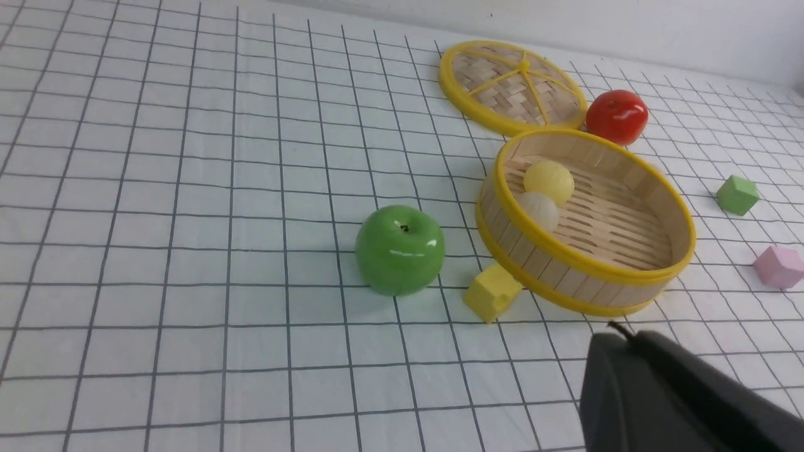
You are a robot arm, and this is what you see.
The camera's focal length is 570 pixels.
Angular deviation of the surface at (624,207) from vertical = 88 deg
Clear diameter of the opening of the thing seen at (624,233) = 8.2 in
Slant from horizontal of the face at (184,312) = 0 deg
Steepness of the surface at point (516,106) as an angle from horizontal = 16 deg
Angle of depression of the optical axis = 44 deg
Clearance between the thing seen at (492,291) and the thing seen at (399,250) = 1.5 in
